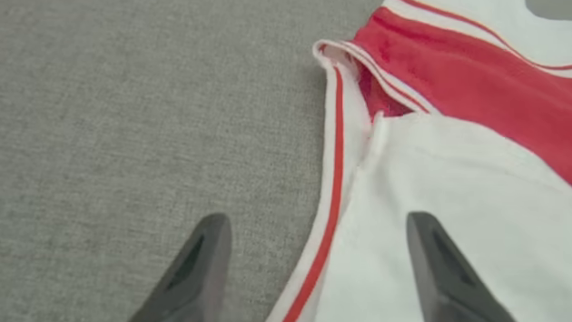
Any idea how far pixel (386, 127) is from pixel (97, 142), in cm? Straight line: 10.9 cm.
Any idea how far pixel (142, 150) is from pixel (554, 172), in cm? Straight line: 16.1 cm.
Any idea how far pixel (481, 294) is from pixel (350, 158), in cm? Straight line: 10.0 cm.
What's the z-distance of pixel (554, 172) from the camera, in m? 0.169 m or so.
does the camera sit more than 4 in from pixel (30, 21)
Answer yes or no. yes
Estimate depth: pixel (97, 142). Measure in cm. 16.9 cm or so.
